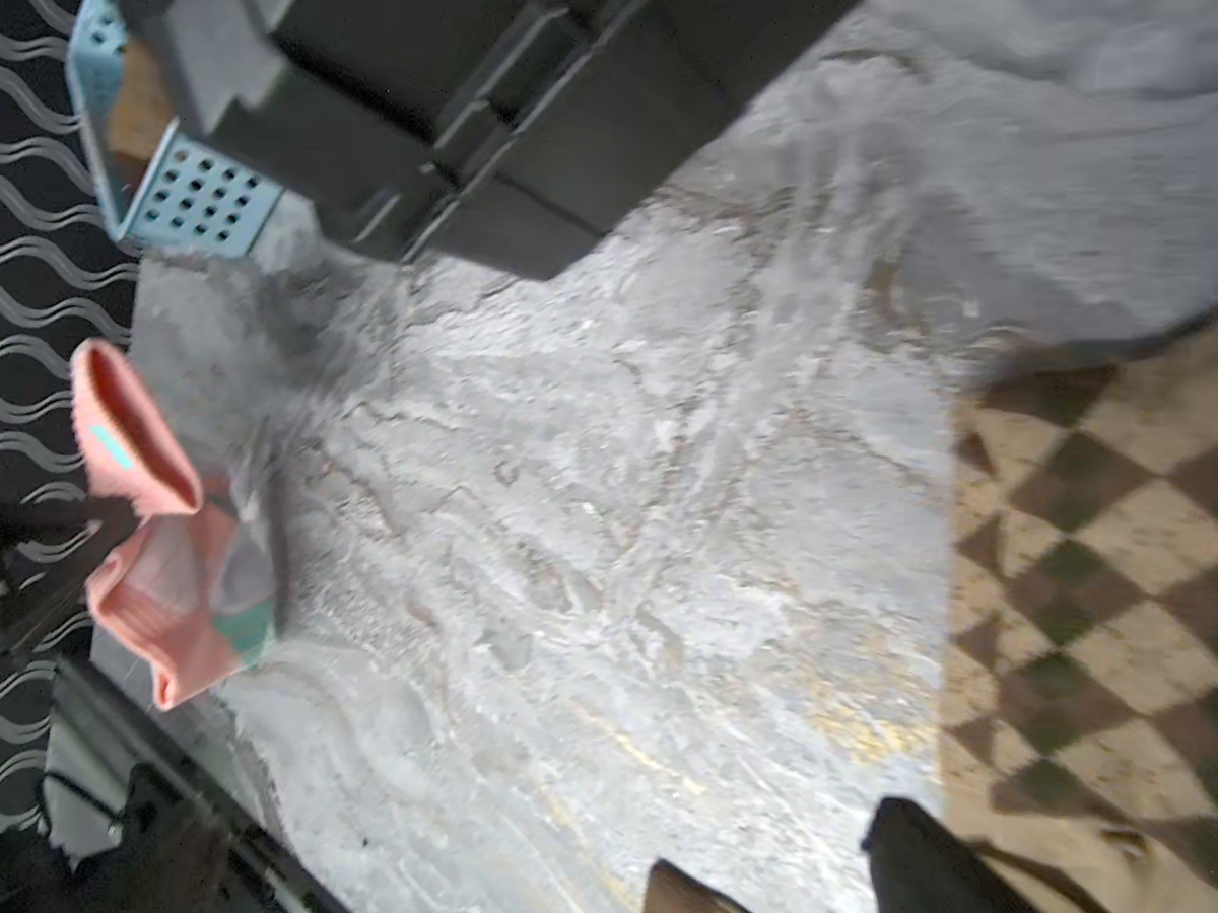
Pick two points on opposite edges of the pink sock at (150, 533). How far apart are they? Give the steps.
Real size ≈ 15.5 cm
Opposite edges: (73, 403), (232, 672)
Apparent size = √((232 − 73)² + (672 − 403)²) = 312 px
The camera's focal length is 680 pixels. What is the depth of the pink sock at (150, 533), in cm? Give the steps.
Distance from the camera = focal length × real size ÷ apparent size = 680 × 15.5 ÷ 312 = 33.8 cm
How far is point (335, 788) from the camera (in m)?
0.405
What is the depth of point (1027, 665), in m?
0.198
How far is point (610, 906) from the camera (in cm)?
28.5
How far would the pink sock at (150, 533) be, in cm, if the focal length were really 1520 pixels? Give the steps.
Distance from the camera = focal length × real size ÷ apparent size = 1520 × 15.5 ÷ 312 = 75.5 cm
